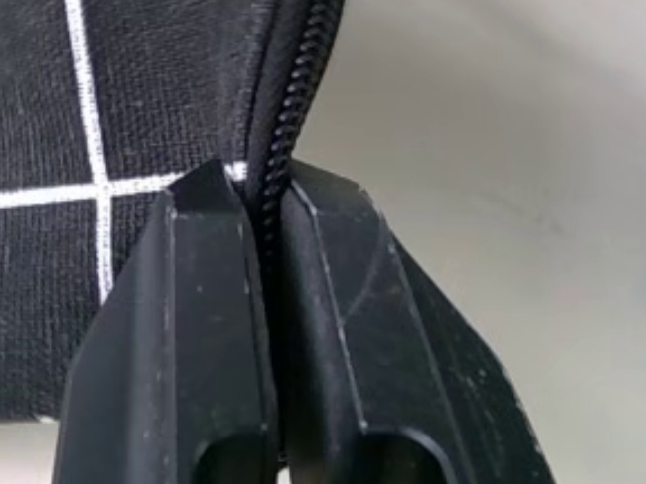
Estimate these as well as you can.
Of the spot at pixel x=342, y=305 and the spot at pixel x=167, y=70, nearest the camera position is the spot at pixel x=342, y=305.
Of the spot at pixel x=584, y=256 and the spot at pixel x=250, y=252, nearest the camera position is the spot at pixel x=250, y=252.
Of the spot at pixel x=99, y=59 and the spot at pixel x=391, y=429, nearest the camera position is the spot at pixel x=391, y=429.
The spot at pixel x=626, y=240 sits 221 mm from the camera.
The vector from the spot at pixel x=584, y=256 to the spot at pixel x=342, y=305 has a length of 156 mm.
